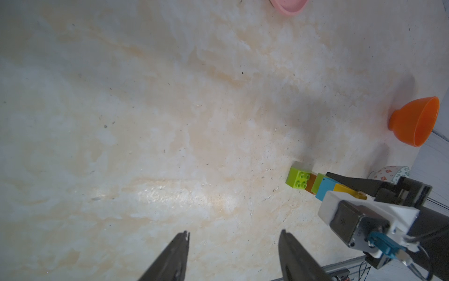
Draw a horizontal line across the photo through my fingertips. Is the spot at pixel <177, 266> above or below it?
below

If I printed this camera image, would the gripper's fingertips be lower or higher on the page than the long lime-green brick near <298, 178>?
lower

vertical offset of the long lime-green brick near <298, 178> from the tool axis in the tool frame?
8.5 cm down

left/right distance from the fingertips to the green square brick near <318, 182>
15.2 cm to the right

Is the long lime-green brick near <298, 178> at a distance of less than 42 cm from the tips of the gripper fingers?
yes

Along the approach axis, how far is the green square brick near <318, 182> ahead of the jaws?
15.2 cm

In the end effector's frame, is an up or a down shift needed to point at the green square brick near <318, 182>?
down

